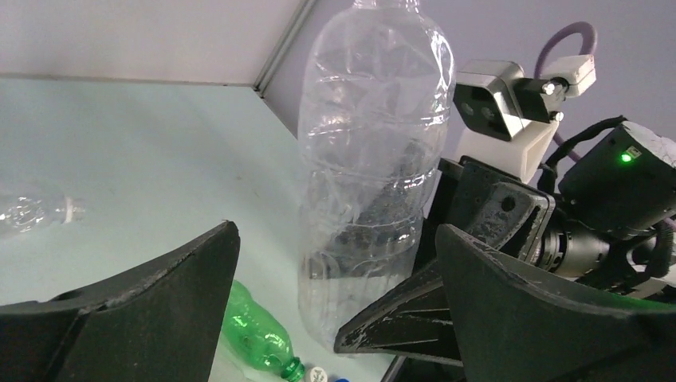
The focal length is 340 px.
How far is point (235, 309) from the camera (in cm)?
42.2
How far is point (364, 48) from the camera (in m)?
0.129
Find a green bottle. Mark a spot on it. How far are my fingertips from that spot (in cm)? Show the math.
Where the fingertips would meet: pixel (334, 232), depth: about 14.9 cm
Green bottle: pixel (254, 333), depth: about 42.5 cm
Ahead = object depth - fingertip depth = 42.5 - 14.9 = 27.6 cm
Right of the fingertips: about -10.4 cm
Down from the fingertips: about 16.0 cm
Straight-line distance = sqrt(ahead^2 + right^2 + down^2) = sqrt(27.6^2 + (-10.4)^2 + 16.0^2) = 33.6 cm
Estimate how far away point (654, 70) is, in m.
0.564
